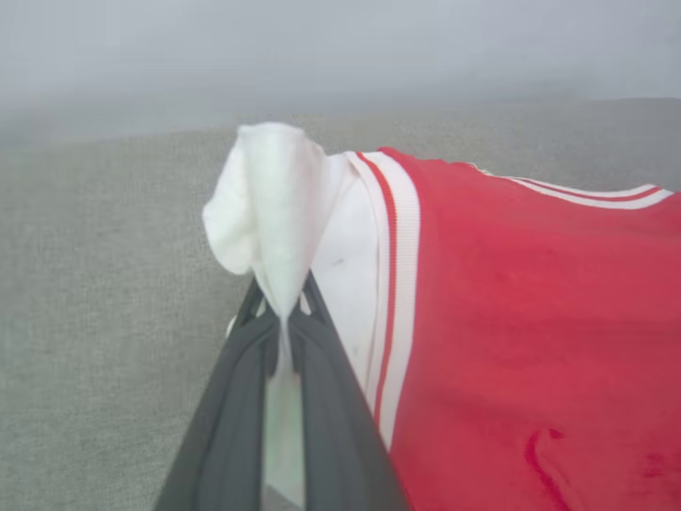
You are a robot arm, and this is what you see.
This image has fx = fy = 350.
Find the distance between the spot at (540, 348) and the camera. A rough figure will do. Answer in a sentence. From where the picture was taken, the spot at (540, 348) is about 231 millimetres away.
Guess how far the spot at (420, 143) is from the lens. A rough figure will do. Answer in a sentence. The z-distance from the camera to the spot at (420, 143) is 339 millimetres.
Depth of the spot at (220, 315) from the viewer? A rough figure will do. Answer in a sentence. In camera coordinates, the spot at (220, 315) has a depth of 225 millimetres.
